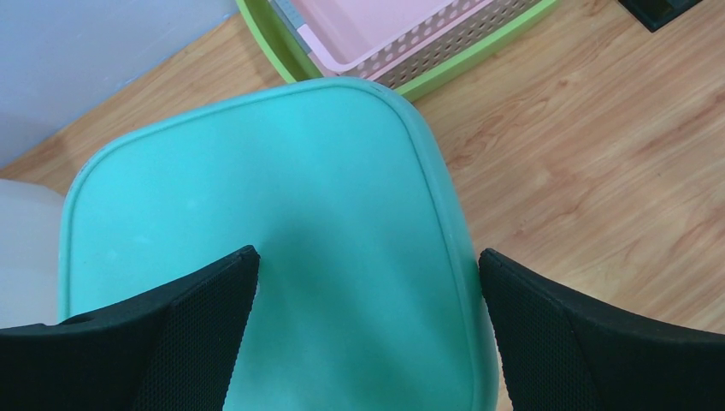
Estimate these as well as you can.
(1) Would the horizontal pixel coordinate of the centre be larger than that of the white container near column 31, row 205?
Solution: yes
(2) Would turning the camera left swing it away from or toward the white container near column 31, row 205?
Solution: toward
